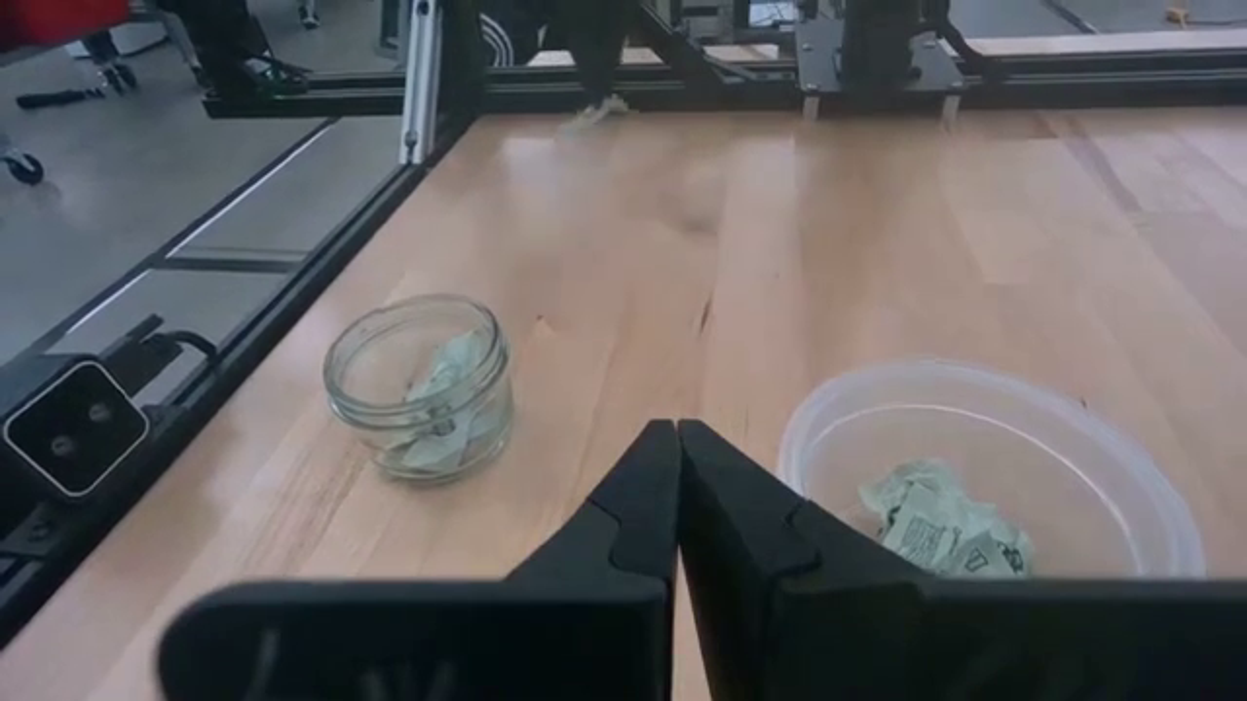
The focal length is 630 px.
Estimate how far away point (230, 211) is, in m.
2.230
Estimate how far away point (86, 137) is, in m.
2.911
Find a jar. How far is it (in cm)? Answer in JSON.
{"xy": [417, 361], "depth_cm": 27.1}
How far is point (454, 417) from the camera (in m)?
0.244
